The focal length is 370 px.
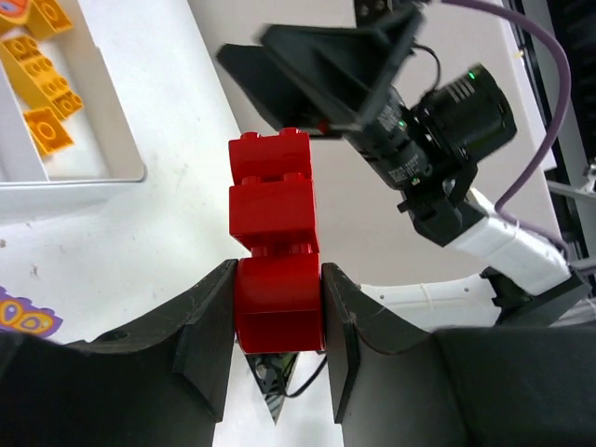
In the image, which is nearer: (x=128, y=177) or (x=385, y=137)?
(x=385, y=137)

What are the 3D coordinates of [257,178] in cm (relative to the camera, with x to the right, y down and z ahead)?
(-1.7, -2.0, 14.5)

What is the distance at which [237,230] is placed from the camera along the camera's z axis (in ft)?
0.446

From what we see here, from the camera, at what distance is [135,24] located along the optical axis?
0.493 metres

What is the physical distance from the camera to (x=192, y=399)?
0.259ft

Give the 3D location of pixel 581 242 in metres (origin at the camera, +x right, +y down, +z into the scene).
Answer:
(2.721, 0.134, 3.480)

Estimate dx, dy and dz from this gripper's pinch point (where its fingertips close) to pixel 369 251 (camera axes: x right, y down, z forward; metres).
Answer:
(0.162, 0.036, 0.672)

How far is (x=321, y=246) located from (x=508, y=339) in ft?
2.644

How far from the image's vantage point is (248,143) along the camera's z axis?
0.473 feet

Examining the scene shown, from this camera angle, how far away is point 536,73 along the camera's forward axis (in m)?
3.337

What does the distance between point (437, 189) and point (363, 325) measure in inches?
11.37

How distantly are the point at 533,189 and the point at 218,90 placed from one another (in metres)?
0.661

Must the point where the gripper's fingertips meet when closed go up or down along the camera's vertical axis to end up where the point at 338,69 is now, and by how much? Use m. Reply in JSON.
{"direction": "up", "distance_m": 0.121}

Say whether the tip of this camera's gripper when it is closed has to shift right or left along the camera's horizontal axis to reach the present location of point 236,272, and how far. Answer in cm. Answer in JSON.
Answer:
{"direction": "left", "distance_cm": 1.8}

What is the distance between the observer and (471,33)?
0.685 metres

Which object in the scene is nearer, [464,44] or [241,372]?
[241,372]

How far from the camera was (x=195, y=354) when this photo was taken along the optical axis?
80 mm

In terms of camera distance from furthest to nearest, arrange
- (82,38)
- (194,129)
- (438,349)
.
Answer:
1. (194,129)
2. (82,38)
3. (438,349)

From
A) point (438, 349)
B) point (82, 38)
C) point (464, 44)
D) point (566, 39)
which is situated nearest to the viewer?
point (438, 349)

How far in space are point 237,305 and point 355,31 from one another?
0.201 m

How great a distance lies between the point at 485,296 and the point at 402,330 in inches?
19.05

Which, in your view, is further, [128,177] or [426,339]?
[128,177]

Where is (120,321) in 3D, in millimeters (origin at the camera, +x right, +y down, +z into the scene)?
(-154, 80, 310)

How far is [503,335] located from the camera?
0.033m

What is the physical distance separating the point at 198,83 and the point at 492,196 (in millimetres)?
615

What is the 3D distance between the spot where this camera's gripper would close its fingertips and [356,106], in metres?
0.143

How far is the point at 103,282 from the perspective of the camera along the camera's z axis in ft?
1.003
